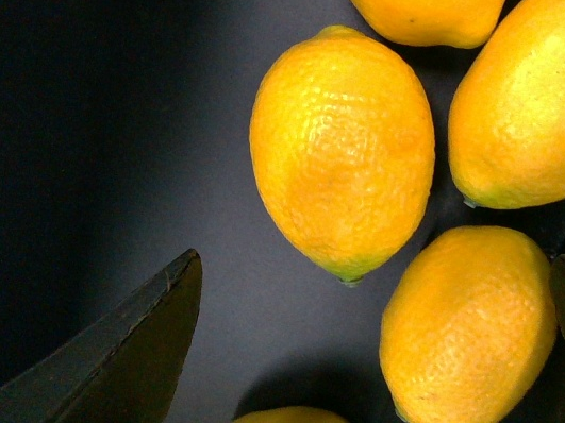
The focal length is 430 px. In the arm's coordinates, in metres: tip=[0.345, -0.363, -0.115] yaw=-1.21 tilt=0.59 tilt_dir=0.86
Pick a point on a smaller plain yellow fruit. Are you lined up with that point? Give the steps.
Smaller plain yellow fruit: at (469, 327)
Where the gripper would land: (399, 243)
Gap right in the picture ≈ 0.022 m
Gap up in the picture ≈ -0.026 m
Picture right, in the arm's axes = (cos(yaw), sin(yaw)) = (cos(-1.21), sin(-1.21)) = (0.353, -0.936)
Picture up, in the arm's axes = (-sin(yaw), cos(yaw)) = (0.936, 0.353)
Move = gap right × picture right + gap up × picture up = 0.022 × (0.353, -0.936) + (-0.026) × (0.936, 0.353) = (-0.017, -0.030) m
Target = tip + move = (0.345, -0.363) + (-0.017, -0.030) = (0.328, -0.393) m
Distance to move = √((-0.017)² + (-0.030)²) = 0.034 m
Lined up (within 0.02 m)? 0.034 ≥ 0.02, so no
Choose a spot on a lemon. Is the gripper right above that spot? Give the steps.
Lemon: at (344, 135)
Where the gripper would land: (399, 243)
Gap right in the picture ≈ -0.013 m
Gap up in the picture ≈ 0.033 m
Picture right, in the arm's axes = (cos(yaw), sin(yaw)) = (cos(-1.21), sin(-1.21)) = (0.353, -0.936)
Picture up, in the arm's axes = (-sin(yaw), cos(yaw)) = (0.936, 0.353)
Move = gap right × picture right + gap up × picture up = -0.013 × (0.353, -0.936) + 0.033 × (0.936, 0.353) = (0.026, 0.024) m
Target = tip + move = (0.345, -0.363) + (0.026, 0.024) = (0.371, -0.339) m
Distance to move = √(0.026² + 0.024²) = 0.035 m
Lined up (within 0.02 m)? 0.035 ≥ 0.02, so no
